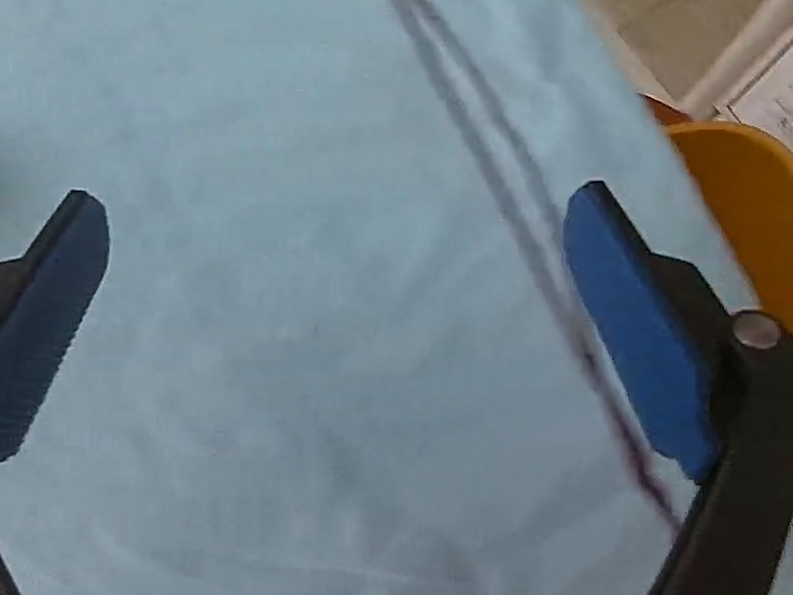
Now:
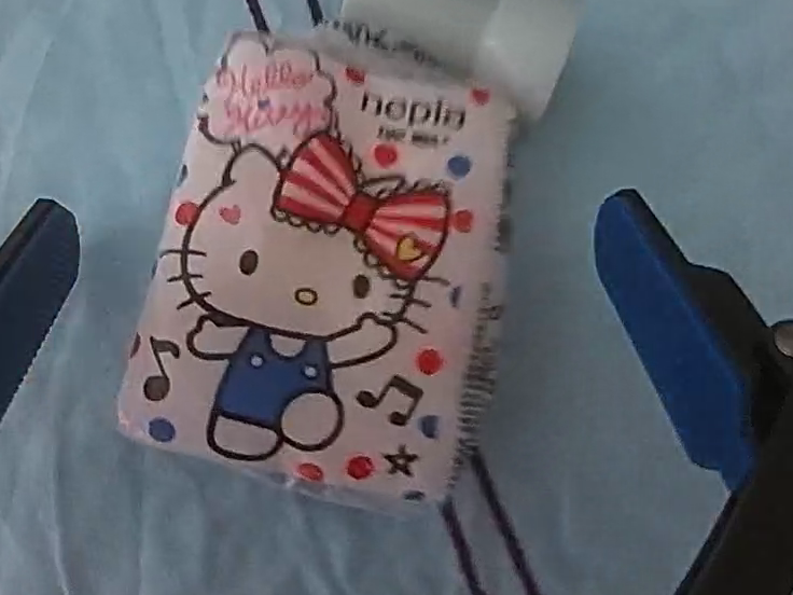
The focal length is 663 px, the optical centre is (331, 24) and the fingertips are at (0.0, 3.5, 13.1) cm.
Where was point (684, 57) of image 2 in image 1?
[117, 167]
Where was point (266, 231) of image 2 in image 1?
out of view
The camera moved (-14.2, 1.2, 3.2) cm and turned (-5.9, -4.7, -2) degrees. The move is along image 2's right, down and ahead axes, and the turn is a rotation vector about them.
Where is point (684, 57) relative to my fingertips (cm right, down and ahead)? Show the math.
Same point in image 1: (117, 167)
Lens distortion: too large to triangulate
Depth ≈ 15.6 cm
Right of the camera ≈ 9.2 cm
Down from the camera ≈ 0.9 cm
From the fingertips = (right, down, depth) - fingertips = (9.2, 0.9, 15.6) - (0.0, 3.5, 13.1) = (9.2, -2.6, 2.5) cm
If I closed now, would that point be between the fingertips? no
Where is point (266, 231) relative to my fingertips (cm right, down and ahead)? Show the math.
Same point in image 1: out of view, so can't triangulate
Depth ≈ 10.3 cm
Right of the camera = (x - centre x) · depth / focal length = (266 - 331) · 10.3 / 663 = -1.0 cm
Down from the camera = (y - centre y) · depth / focal length = (231 - 24) · 10.3 / 663 = 3.2 cm
From the fingertips = (right, down, depth) - fingertips = (-1.0, 3.2, 10.3) - (0.0, 3.5, 13.1) = (-1.0, -0.3, -2.8) cm
If I closed now, would that point be between the fingertips? maybe
